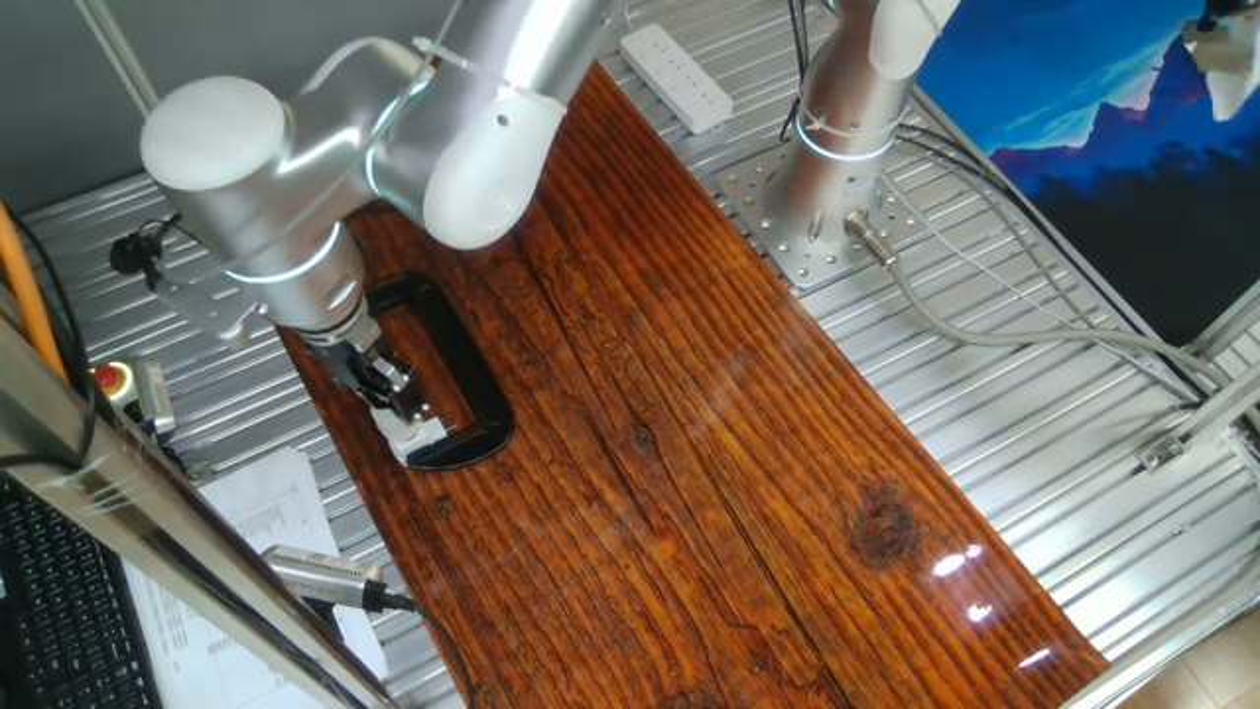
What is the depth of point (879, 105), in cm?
103.3
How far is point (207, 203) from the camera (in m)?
0.598
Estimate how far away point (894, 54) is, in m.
0.958
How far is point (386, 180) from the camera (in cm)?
63.3
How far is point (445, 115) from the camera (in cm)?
61.0
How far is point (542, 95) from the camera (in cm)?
61.2
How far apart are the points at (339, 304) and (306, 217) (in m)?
0.105
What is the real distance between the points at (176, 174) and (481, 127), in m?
0.194
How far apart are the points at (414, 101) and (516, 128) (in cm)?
7.6
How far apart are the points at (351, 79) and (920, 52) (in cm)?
63.4
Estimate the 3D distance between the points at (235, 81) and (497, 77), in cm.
16.3
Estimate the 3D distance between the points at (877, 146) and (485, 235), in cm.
62.8
